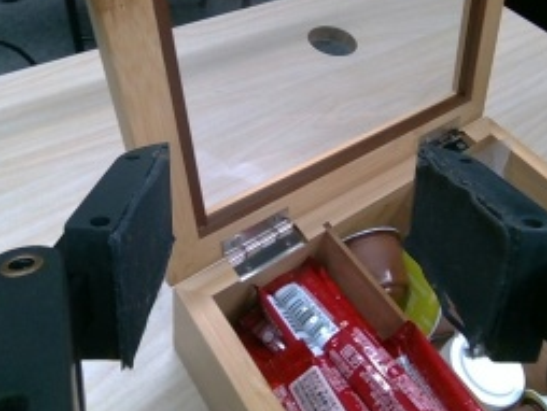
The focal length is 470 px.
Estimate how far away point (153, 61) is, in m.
0.157
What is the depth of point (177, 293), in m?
0.199
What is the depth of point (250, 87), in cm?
19.3
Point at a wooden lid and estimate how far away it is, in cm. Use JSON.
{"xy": [268, 80], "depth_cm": 19.7}
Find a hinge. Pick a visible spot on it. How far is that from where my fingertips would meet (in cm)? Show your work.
Where the fingertips would meet: pixel (293, 188), depth ≈ 11.4 cm
Hinge: pixel (272, 237), depth ≈ 22.2 cm
Forward = object depth - fingertip depth = 22.2 - 11.4 = 10.8 cm
Right of the fingertips ≈ -0.1 cm
Down from the fingertips ≈ 3.1 cm
Distance = √(forward² + right² + down²) = √(10.8² + (-0.1)² + 3.1²) = 11.2 cm
